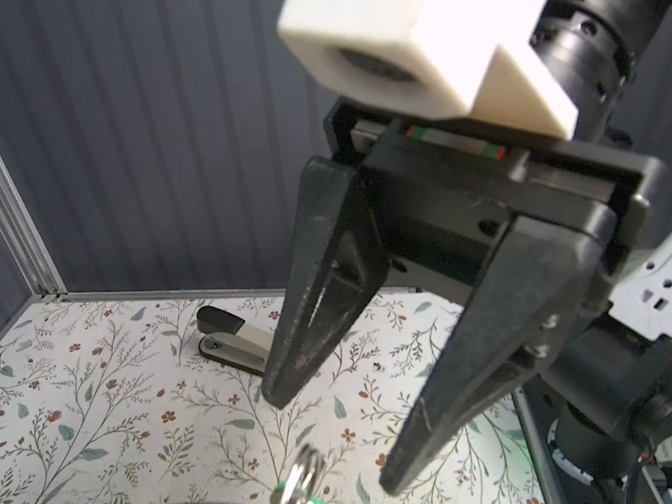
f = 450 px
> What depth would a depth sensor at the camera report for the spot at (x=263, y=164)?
644 mm
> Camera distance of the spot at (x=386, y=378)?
536 mm
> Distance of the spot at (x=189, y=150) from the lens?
635 mm
